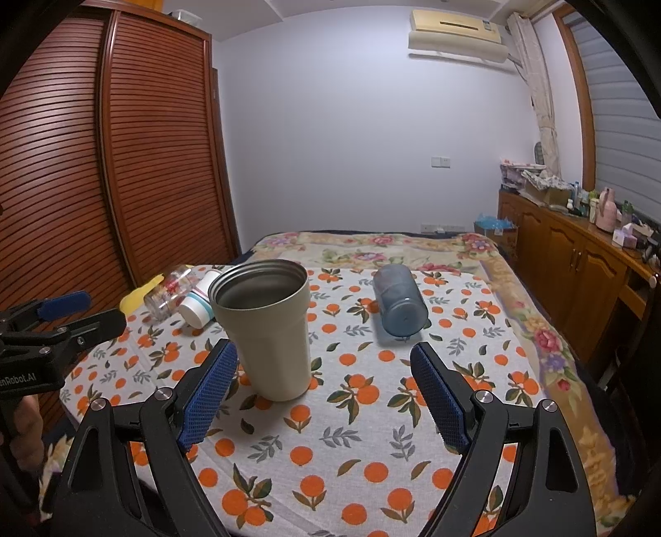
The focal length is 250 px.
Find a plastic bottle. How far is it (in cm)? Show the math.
Position in the image: (403, 308)
Endpoints: (379, 307), (419, 291)
Span in pixels = sqrt((419 - 379)^2 + (307 - 291)^2) = 43 px
Actual span ≈ 5.7 cm
Depth = focal length * actual span / span in pixels = 250 * 5.7 / 43 = 33.1 cm
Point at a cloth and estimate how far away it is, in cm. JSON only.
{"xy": [356, 466], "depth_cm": 17.4}
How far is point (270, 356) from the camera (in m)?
0.207
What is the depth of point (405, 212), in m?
2.149
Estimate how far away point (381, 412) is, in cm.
22.5
